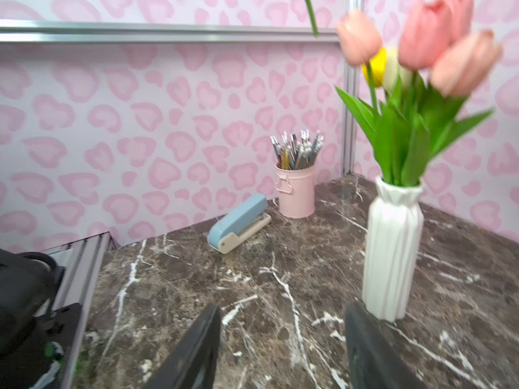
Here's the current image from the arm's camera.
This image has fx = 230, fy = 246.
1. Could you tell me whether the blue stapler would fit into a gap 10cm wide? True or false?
true
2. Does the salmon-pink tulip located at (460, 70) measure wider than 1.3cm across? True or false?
true
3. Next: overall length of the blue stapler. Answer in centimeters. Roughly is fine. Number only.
15
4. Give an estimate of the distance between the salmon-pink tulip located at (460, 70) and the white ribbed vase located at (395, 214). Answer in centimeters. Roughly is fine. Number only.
14
